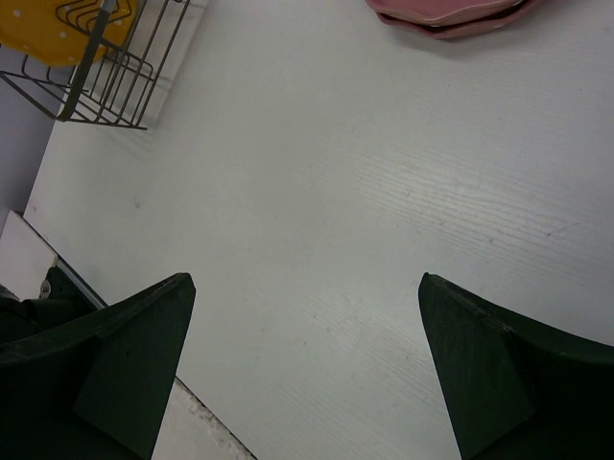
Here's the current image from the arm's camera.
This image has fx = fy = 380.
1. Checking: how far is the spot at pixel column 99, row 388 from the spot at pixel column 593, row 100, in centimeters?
31.1 centimetres
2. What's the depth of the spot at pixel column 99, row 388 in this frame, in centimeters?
8.4 centimetres
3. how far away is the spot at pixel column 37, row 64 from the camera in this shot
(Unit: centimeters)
60.4 centimetres
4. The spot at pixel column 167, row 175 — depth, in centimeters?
45.8 centimetres
